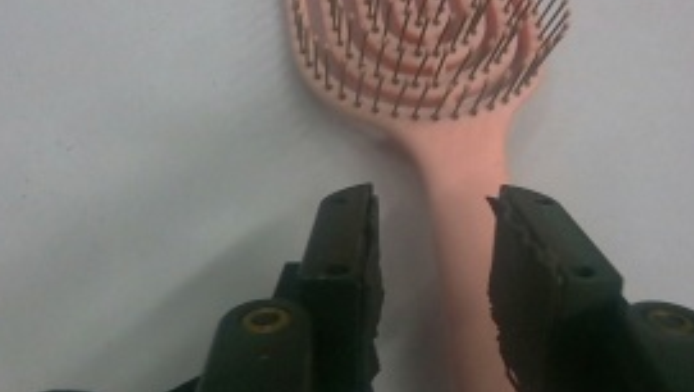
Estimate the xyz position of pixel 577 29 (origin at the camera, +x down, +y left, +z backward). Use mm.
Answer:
(-51, -71, -168)

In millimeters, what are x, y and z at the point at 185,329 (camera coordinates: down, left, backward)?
(34, 40, -142)

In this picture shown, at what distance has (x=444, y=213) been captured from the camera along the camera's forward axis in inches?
4.85

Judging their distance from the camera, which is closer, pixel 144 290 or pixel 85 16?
pixel 144 290

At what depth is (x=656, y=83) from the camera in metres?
0.16

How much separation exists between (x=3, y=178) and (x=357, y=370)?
0.12 m

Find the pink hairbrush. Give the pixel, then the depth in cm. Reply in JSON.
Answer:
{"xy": [444, 62], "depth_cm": 15.1}

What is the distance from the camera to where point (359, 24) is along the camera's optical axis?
6.20 inches

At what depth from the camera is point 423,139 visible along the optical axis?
13.7 centimetres

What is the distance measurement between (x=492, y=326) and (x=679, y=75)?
11.3 centimetres

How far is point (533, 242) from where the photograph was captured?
8.3cm

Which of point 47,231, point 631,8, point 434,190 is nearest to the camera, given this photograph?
point 434,190

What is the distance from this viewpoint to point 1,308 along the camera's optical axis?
143 mm

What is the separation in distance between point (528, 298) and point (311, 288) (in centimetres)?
3.3

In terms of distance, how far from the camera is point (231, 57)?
16.3 cm

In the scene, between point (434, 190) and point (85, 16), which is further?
point (85, 16)

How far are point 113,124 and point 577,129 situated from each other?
13.1 cm

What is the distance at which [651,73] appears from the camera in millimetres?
164
